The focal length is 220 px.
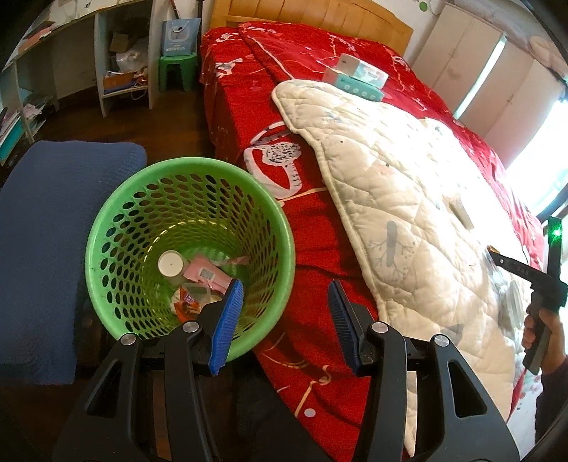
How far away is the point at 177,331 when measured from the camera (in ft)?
0.232

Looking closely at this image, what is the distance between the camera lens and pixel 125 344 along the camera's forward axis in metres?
0.058

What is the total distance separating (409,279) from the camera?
0.619 ft

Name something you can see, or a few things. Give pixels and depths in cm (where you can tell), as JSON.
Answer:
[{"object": "green stool", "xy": [180, 60], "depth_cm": 97.9}, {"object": "white cup lid", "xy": [170, 263], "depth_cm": 36.4}, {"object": "pink packet", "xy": [206, 273], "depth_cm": 40.3}, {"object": "green perforated basket", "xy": [106, 213], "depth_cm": 21.7}, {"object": "blue cushion", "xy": [46, 231]}]

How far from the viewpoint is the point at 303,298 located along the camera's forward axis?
239 mm

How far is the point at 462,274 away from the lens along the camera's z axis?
198mm

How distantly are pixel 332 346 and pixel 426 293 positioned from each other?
10.9cm

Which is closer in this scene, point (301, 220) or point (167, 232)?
point (301, 220)

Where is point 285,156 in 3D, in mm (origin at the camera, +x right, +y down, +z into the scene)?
(-1, -117, 336)

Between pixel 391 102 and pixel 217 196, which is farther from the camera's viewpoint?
pixel 391 102

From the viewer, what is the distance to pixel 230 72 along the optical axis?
552 mm

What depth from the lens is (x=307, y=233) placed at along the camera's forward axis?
0.891 feet

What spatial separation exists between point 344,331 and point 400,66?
6.301ft

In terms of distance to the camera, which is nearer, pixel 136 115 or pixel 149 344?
pixel 149 344

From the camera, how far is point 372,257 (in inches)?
8.23

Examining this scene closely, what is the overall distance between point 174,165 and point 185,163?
17mm

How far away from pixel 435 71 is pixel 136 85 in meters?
2.575

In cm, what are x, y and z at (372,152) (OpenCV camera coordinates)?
(11.9, -10.6, 27.0)
